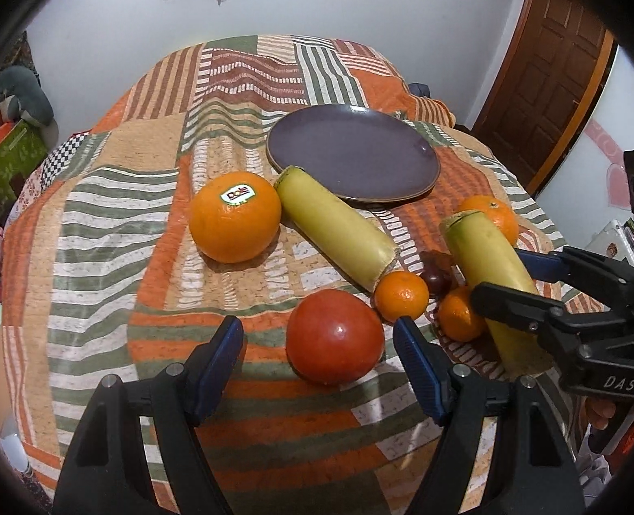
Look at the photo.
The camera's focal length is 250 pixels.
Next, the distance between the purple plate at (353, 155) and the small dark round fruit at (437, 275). about 15.7 centimeters
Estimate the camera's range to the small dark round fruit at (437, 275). about 16.0 centimeters
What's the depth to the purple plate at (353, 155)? about 24.9 centimeters
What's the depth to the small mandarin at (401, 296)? about 13.5 centimeters
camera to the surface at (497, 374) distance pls about 11.1 centimeters
